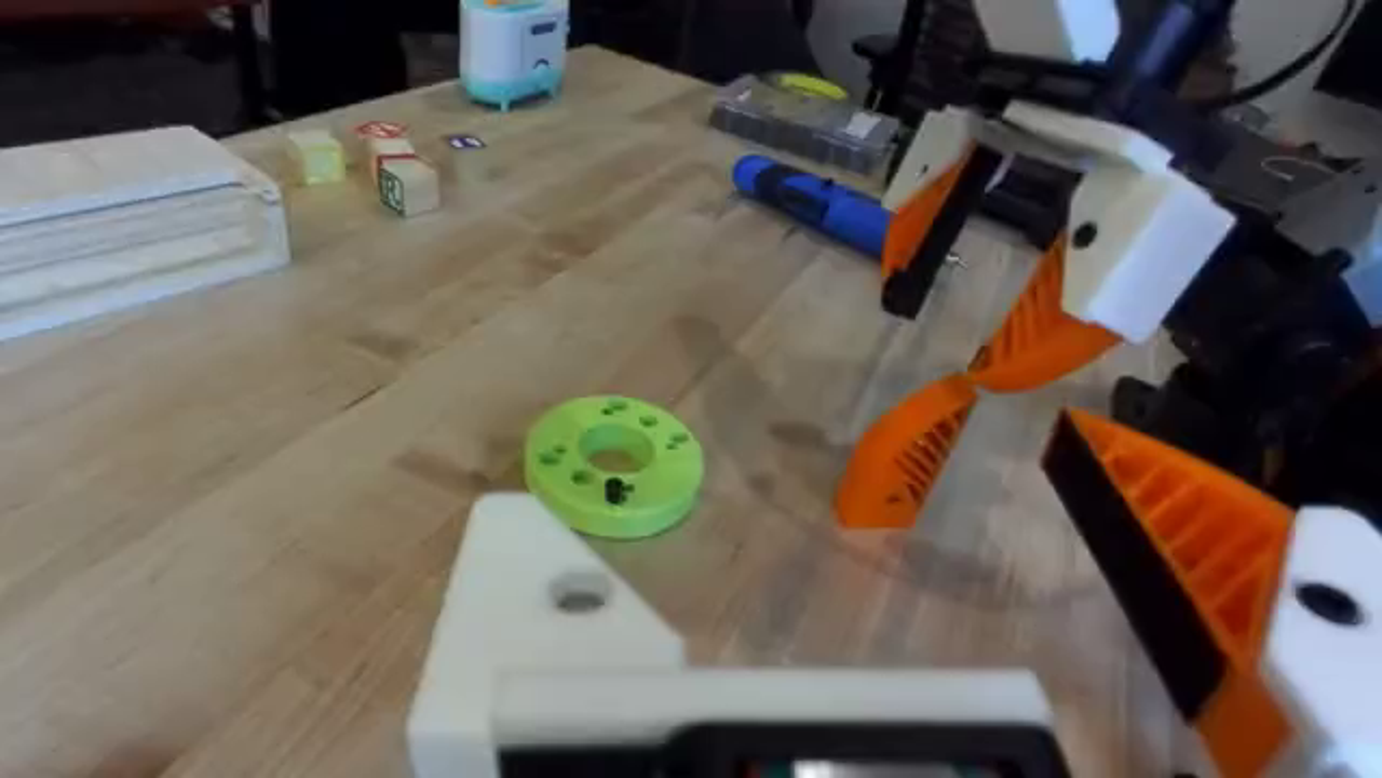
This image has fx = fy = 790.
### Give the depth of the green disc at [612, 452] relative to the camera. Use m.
0.408

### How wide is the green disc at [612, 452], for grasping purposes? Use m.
0.086

